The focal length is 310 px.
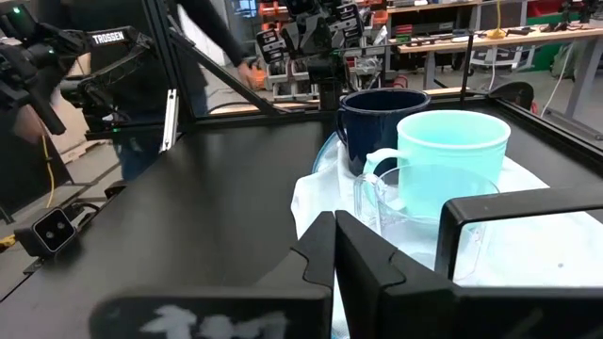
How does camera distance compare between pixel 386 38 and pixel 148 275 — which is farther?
pixel 386 38

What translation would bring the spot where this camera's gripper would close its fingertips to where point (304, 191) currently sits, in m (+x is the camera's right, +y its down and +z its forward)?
(-0.011, 0.009, 0.275)

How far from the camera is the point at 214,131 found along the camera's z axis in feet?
2.417

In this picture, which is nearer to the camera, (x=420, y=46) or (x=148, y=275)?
(x=148, y=275)

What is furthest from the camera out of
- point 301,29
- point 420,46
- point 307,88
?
point 307,88

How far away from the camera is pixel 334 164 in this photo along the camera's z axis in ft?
1.335

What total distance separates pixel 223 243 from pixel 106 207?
0.237 m

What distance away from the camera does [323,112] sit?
0.730 meters

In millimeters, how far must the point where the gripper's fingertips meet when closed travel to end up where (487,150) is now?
173

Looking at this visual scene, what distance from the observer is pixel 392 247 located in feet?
0.246

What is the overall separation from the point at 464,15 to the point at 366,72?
2296mm

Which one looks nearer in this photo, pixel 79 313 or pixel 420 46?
pixel 79 313

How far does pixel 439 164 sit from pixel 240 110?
65.2 cm

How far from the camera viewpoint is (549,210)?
0.285ft

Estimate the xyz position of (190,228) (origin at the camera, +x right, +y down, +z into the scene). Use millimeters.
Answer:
(-149, 77, 397)

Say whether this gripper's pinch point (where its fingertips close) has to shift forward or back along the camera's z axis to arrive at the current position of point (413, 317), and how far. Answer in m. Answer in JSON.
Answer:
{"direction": "back", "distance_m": 0.064}

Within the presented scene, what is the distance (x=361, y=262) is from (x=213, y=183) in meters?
0.463

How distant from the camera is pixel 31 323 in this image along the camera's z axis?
28.9 centimetres

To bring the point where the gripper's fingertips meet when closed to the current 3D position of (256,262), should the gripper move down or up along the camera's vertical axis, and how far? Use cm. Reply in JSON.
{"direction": "down", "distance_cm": 8.2}

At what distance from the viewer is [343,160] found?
1.329ft

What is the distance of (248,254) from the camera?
341 millimetres

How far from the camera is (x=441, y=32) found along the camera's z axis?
12.103 ft

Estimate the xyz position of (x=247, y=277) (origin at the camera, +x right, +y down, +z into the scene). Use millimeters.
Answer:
(-59, 110, 311)

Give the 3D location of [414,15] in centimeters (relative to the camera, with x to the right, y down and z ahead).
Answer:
(132.4, -187.4, 366.3)

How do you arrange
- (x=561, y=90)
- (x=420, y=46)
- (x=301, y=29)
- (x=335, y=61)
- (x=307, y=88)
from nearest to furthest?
1. (x=301, y=29)
2. (x=335, y=61)
3. (x=420, y=46)
4. (x=307, y=88)
5. (x=561, y=90)

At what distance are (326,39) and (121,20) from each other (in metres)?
0.659
